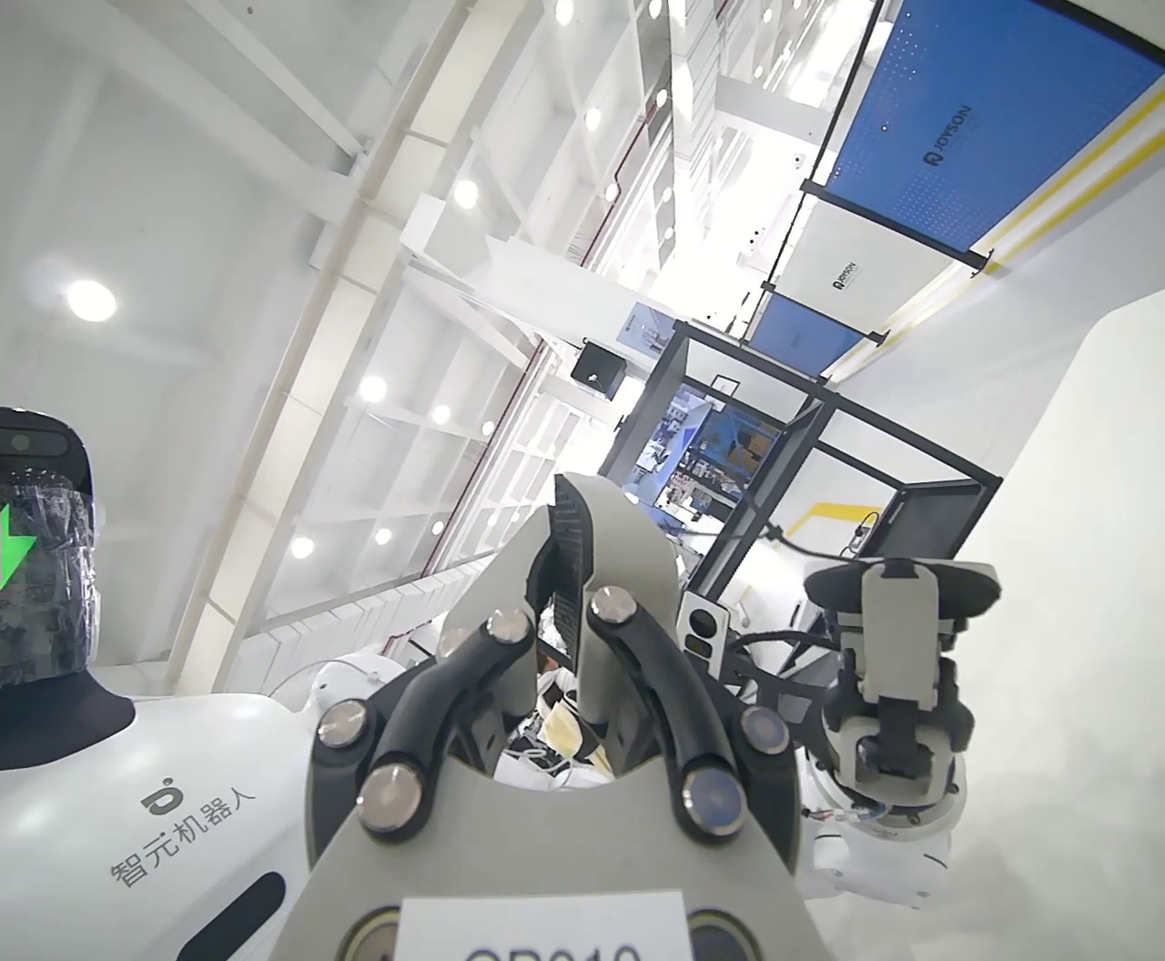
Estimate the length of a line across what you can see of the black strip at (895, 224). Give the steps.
Actual size: about 98.7 cm
Opposite edges: (803, 182), (985, 265)
Size in pixels = sqrt((985 - 803)^2 + (265 - 182)^2) = 200 px
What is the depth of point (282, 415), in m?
2.331
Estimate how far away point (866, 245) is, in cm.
242.2
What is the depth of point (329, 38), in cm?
174.5
